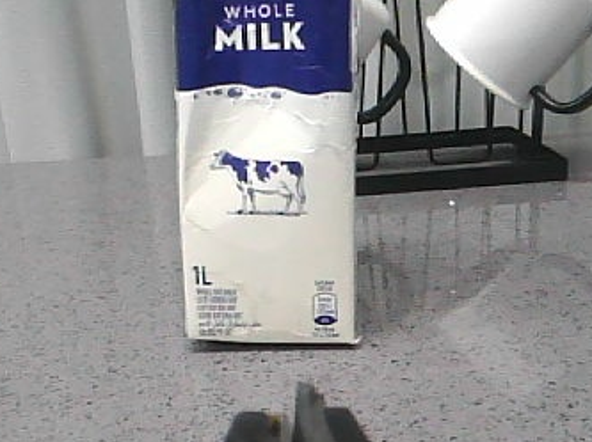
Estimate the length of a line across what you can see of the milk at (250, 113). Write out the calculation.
Real span ≈ 7.0 cm
Edge pixels: (178, 113), (354, 113)
Span in pixels = 354 - 178 = 176 px
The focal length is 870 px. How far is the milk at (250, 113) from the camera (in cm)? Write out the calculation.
Depth = focal length · real span / span in pixels = 870 · 7.0 / 176 = 34.6 cm
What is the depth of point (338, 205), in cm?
35.5
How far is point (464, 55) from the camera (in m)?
0.57
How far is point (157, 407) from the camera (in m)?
0.34
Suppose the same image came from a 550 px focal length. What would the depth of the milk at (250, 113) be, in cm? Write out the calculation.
Depth = focal length · real span / span in pixels = 550 · 7.0 / 176 = 21.9 cm
